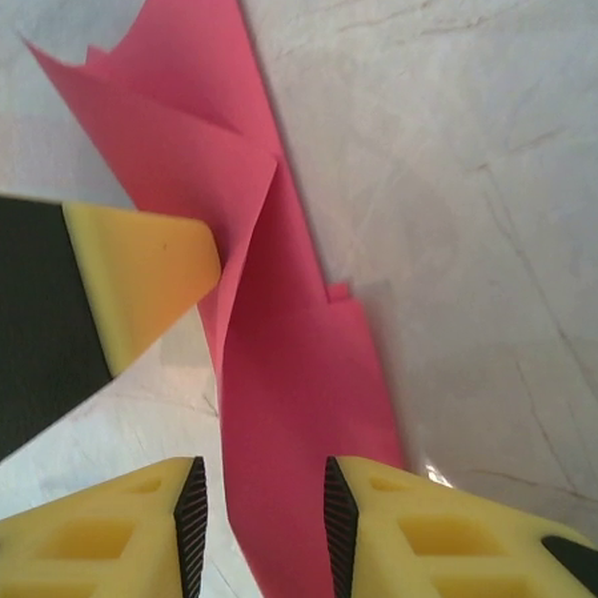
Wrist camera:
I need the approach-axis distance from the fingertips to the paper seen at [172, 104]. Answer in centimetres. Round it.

The forward offset of the paper seen at [172, 104] from the gripper's fingertips along the approach axis is 8 cm.

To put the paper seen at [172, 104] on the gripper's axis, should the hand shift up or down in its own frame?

In the gripper's frame, the vertical direction toward the paper seen at [172, 104] is up.

